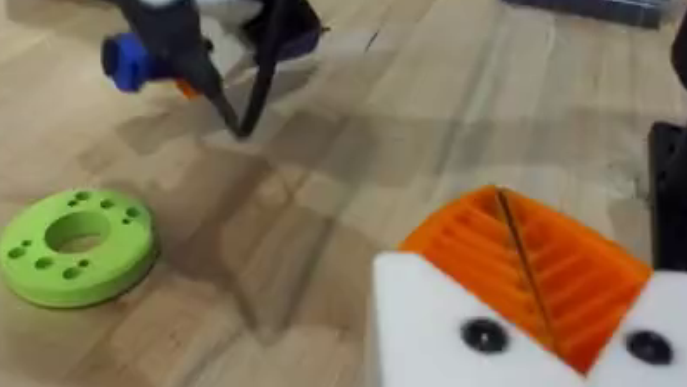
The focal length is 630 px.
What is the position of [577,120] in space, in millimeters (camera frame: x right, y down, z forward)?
(209, -66, 561)

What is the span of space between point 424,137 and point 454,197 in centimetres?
7.9

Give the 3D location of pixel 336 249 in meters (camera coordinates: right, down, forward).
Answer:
(-0.004, 0.037, 0.411)

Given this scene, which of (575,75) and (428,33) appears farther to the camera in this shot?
(428,33)

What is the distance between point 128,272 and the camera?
0.363 m

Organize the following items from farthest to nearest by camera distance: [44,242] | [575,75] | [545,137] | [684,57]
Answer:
[575,75] → [545,137] → [684,57] → [44,242]

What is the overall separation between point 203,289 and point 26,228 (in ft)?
0.366

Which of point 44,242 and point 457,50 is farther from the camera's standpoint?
point 457,50

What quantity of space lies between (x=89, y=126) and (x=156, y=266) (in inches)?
6.79

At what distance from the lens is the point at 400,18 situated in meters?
0.708

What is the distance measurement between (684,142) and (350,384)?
0.920 ft

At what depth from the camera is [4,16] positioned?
0.646 meters

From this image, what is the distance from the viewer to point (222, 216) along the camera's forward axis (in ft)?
1.404

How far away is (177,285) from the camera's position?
377 mm

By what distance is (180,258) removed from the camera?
0.395m

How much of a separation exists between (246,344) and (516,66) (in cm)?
42.4

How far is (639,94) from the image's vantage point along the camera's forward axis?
60.7cm

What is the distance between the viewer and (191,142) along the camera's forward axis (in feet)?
1.615

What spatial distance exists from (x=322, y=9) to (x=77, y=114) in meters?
0.312

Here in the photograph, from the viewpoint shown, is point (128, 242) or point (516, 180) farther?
point (516, 180)

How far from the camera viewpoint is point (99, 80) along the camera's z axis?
1.835 ft

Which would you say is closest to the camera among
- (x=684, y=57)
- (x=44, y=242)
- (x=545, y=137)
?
(x=44, y=242)

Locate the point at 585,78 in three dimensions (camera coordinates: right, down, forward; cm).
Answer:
(24.1, -11.5, 62.5)
